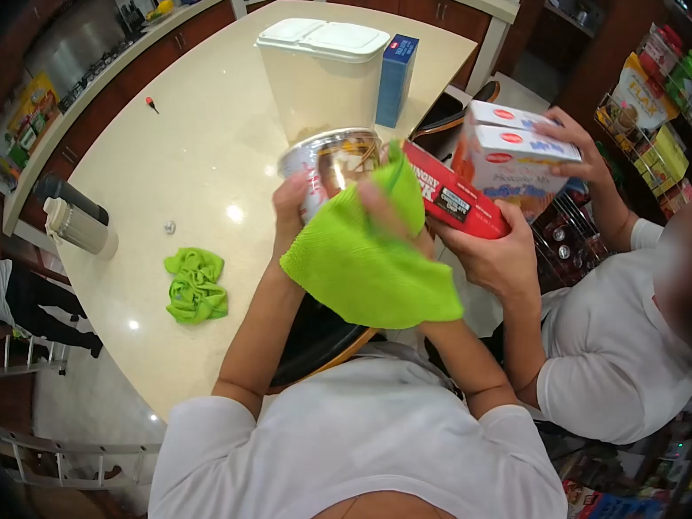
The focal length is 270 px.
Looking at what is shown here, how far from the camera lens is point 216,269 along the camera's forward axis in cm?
46.6

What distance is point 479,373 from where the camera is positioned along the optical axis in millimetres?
298

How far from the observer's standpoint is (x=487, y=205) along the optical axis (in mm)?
257

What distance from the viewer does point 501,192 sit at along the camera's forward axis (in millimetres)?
338

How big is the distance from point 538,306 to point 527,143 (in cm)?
20.3

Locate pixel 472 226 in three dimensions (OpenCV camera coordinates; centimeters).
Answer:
(13.3, -3.4, 26.1)

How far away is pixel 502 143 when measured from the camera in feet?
0.861

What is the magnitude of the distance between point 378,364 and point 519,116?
1.305ft

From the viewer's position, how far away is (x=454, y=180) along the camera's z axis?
0.802ft

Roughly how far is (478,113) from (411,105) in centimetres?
36.8

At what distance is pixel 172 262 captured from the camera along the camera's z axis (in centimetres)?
44.9

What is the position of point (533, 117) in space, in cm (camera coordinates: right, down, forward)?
(25.2, -19.0, 26.2)

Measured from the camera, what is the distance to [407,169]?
0.200 metres

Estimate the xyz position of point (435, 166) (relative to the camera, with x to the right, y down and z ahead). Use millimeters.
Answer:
(85, -89, 239)

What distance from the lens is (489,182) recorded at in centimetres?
31.8
